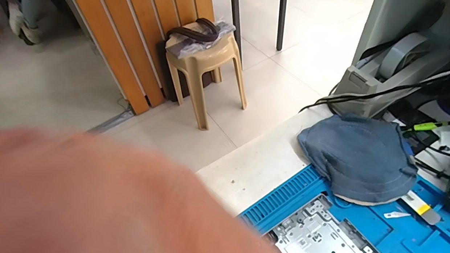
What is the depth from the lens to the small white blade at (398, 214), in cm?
36.1
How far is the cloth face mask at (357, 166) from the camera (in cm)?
41.4
